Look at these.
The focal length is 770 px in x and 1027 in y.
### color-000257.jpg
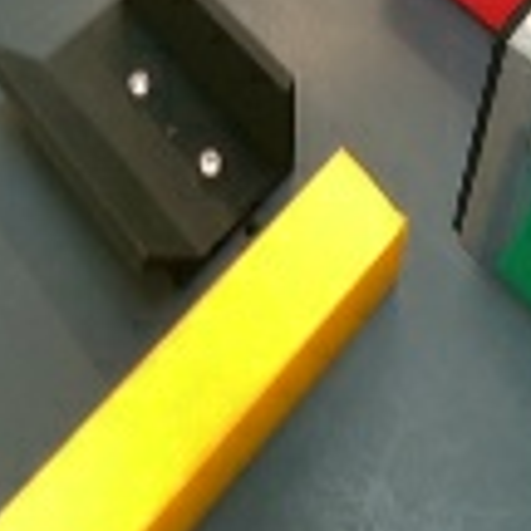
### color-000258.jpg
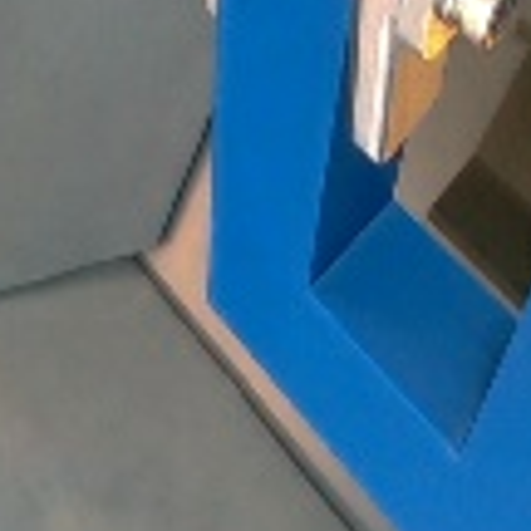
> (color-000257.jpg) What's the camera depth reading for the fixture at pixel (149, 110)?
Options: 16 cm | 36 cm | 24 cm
36 cm
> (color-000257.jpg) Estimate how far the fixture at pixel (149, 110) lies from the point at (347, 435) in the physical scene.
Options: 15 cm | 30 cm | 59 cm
15 cm
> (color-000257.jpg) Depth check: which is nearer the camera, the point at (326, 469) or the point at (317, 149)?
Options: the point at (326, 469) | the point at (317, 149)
the point at (326, 469)
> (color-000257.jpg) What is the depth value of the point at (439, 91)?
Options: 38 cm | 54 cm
38 cm
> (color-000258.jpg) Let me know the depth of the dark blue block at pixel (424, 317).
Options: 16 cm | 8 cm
16 cm
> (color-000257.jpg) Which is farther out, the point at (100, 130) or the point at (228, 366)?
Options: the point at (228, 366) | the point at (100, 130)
the point at (100, 130)
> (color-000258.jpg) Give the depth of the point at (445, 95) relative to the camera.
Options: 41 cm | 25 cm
41 cm
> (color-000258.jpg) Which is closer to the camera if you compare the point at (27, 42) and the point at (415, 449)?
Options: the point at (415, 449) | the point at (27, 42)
the point at (415, 449)
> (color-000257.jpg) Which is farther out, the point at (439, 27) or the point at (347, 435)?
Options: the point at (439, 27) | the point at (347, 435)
the point at (439, 27)
